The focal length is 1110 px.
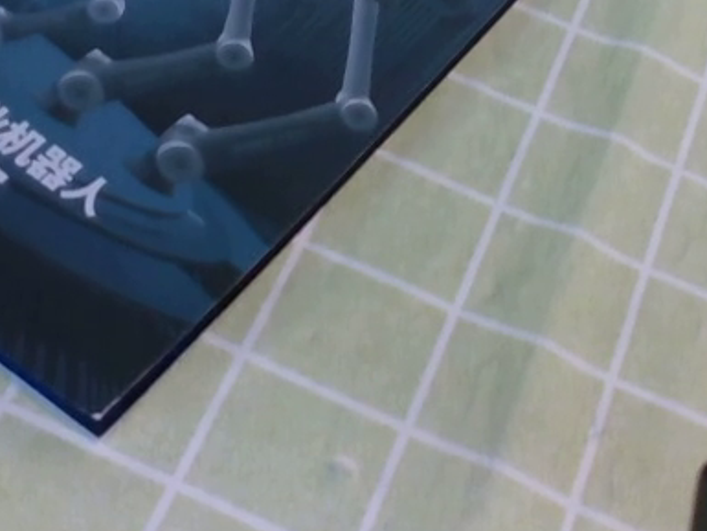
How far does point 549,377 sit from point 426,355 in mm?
35

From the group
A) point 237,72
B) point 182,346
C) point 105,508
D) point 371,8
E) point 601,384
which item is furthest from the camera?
point 371,8

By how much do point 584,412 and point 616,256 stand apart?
2.07 inches

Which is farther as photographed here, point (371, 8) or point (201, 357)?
point (371, 8)

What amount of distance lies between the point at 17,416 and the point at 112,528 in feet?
0.12

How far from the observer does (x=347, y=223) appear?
1.055 ft

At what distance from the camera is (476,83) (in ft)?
1.17

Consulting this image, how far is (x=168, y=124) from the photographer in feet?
1.05

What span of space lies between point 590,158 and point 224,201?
117mm

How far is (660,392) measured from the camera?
1.030 feet

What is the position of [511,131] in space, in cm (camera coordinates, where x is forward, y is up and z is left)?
(34.9, 4.2, -4.9)

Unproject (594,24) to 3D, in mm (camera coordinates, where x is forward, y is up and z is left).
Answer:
(377, 81, -81)

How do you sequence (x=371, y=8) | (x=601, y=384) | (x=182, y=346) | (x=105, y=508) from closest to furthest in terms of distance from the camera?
(x=105, y=508)
(x=182, y=346)
(x=601, y=384)
(x=371, y=8)

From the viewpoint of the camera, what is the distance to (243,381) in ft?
0.96

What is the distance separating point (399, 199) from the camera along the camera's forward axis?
32.8 centimetres

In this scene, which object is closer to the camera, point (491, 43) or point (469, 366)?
point (469, 366)

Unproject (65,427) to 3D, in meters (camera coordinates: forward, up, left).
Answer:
(0.277, -0.040, 0.072)

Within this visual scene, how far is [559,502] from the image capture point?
0.961 ft

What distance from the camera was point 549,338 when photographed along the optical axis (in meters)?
0.32

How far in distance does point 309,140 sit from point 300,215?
0.03 m

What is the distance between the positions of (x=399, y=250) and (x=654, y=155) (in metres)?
0.09

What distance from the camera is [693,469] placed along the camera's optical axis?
1.001ft

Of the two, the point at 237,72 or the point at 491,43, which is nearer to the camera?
the point at 237,72
